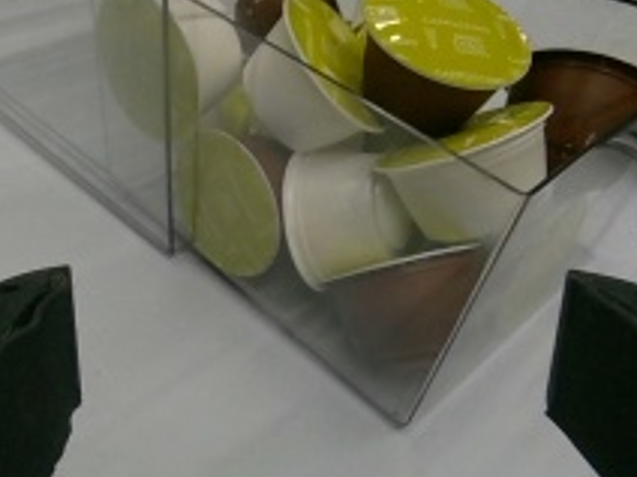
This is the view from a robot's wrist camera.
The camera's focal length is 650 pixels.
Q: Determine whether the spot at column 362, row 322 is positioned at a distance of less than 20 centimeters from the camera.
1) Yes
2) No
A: 2
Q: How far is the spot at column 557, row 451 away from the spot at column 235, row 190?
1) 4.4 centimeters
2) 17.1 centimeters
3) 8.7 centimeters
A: 2
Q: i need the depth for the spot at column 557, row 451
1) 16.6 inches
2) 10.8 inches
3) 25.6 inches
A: 2
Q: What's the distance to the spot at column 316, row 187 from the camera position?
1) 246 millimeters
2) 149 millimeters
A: 1
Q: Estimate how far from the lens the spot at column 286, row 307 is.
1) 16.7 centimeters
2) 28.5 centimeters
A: 2
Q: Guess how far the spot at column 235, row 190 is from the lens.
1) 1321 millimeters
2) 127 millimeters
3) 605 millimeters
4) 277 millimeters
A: 4
